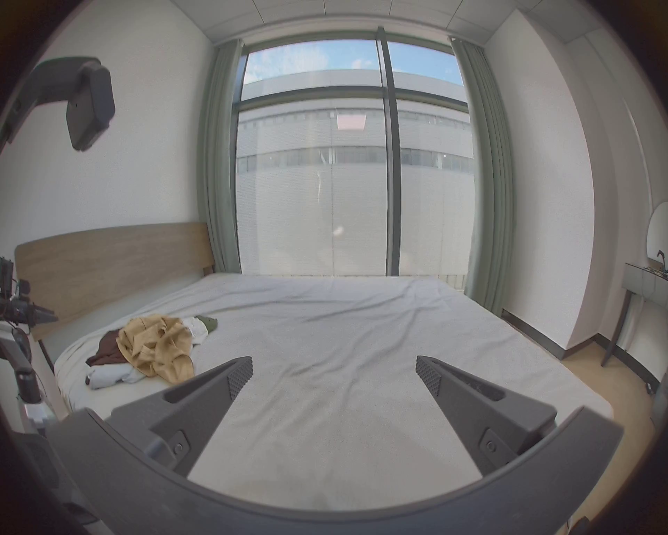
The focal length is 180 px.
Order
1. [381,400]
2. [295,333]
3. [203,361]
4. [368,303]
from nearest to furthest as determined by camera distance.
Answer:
[381,400]
[203,361]
[295,333]
[368,303]

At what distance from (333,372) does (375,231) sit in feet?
4.13

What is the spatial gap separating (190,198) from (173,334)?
53.65 inches

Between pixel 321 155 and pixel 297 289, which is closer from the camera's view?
pixel 297 289

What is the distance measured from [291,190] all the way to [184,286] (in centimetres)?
120.4

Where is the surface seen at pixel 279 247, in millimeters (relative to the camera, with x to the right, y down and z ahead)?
(-474, -189, 1569)

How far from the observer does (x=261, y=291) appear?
3.553 feet

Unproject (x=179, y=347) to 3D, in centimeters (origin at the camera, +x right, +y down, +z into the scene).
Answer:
(-50.8, 26.0, 45.3)

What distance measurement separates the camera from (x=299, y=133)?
1.35 m

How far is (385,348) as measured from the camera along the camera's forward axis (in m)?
0.55

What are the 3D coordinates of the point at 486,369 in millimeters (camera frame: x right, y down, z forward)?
(454, 298, 383)

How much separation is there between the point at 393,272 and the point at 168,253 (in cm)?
171.9

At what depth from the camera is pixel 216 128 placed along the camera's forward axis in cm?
114.6

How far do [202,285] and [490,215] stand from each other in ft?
7.64

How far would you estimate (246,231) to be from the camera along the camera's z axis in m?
1.56

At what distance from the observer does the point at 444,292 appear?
100.3 centimetres

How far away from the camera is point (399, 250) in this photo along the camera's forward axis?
55.20 inches

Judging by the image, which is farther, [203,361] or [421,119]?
[421,119]

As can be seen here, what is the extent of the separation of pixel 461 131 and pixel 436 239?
104.1 cm

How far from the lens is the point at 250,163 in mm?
1431

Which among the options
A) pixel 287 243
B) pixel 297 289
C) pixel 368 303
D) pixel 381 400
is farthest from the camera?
pixel 287 243

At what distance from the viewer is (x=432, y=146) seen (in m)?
1.21
